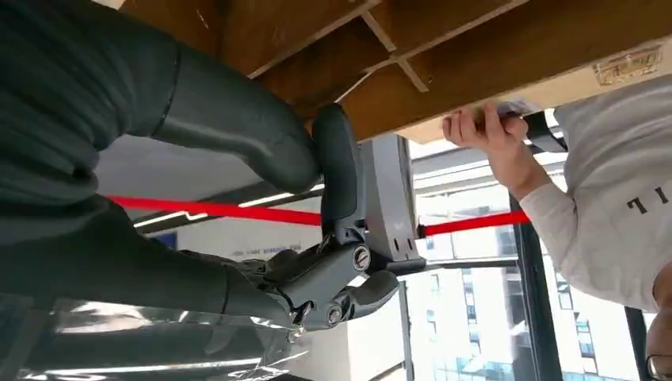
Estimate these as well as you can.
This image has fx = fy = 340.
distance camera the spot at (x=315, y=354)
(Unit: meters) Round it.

About 3.19 m.

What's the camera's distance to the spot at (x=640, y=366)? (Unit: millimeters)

About 2518 mm.

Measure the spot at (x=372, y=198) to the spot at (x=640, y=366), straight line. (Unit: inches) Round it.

About 108 in.

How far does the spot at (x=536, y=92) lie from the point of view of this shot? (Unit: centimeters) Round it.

About 47 cm.

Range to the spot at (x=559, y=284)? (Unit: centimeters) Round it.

About 296 cm.

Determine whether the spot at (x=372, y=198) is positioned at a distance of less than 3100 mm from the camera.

Yes.

